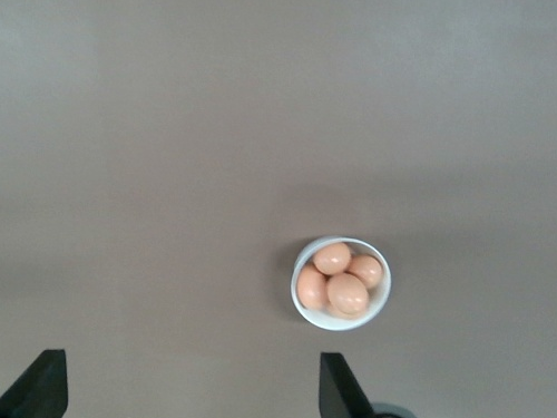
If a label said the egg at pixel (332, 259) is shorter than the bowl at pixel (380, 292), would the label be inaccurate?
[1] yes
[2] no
2
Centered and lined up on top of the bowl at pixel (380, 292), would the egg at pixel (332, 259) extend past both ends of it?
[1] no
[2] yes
1
